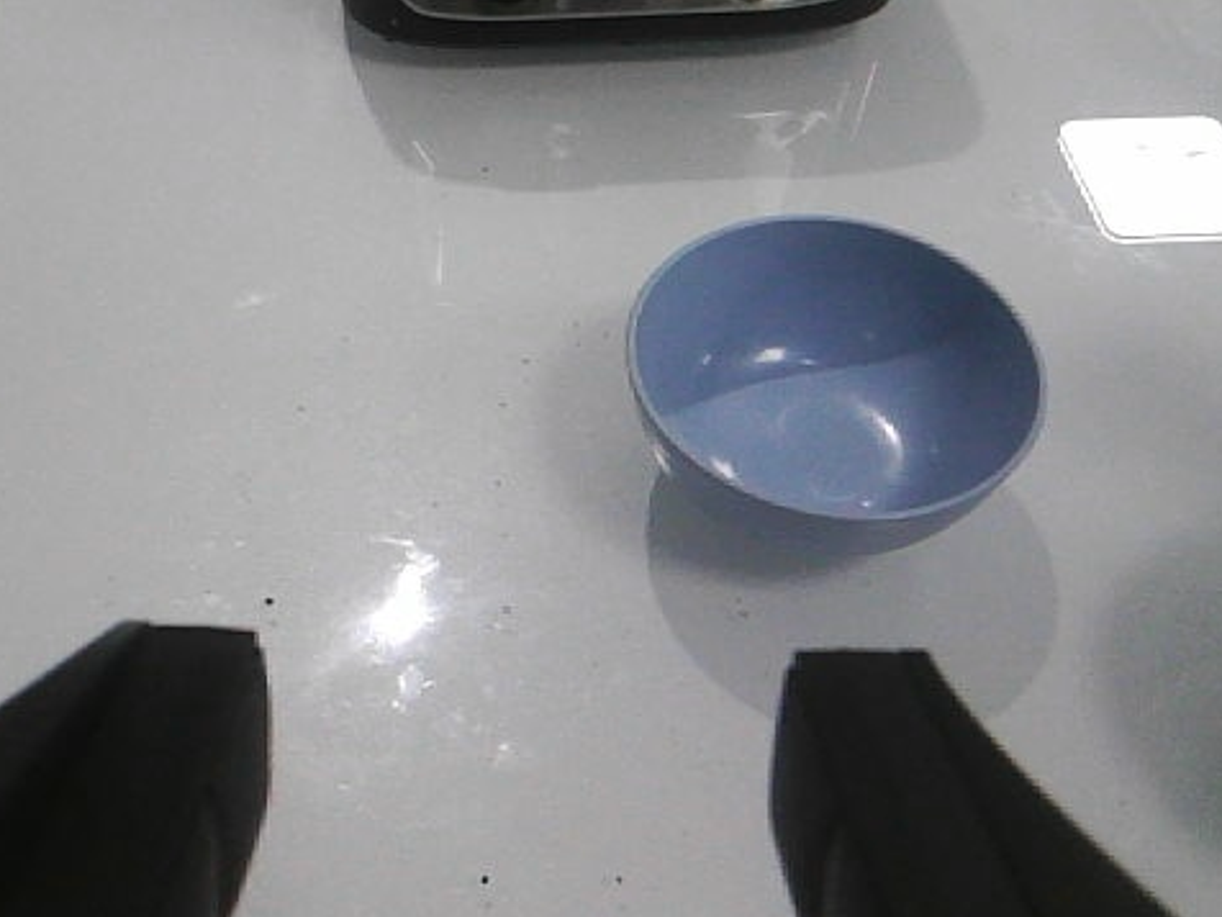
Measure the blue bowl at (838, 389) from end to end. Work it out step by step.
Physical size ~ 13.2 cm
Edge pixels: (632, 320), (1030, 444)
Size in pixels = sqrt((1030 - 632)**2 + (444 - 320)**2) = 417 px
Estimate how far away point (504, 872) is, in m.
0.358
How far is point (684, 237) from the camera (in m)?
0.529
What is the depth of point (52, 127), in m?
0.571
